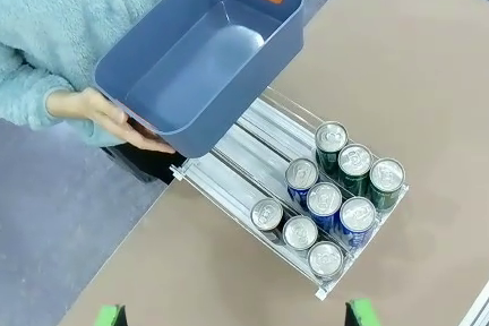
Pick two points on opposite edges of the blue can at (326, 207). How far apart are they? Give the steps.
Physical span ≈ 4.6 cm
Opposite edges: (308, 207), (340, 207)
Span in the image = 340 - 308 = 32 px
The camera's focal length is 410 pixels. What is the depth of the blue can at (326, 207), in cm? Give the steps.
Depth = focal length × physical span / span in the image = 410 × 4.6 / 32 = 58.9 cm
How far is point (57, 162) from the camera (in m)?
2.042
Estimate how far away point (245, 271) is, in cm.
71.8
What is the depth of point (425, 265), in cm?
63.8
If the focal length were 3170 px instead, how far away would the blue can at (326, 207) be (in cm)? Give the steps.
Depth = focal length × physical span / span in the image = 3170 × 4.6 / 32 = 455.7 cm
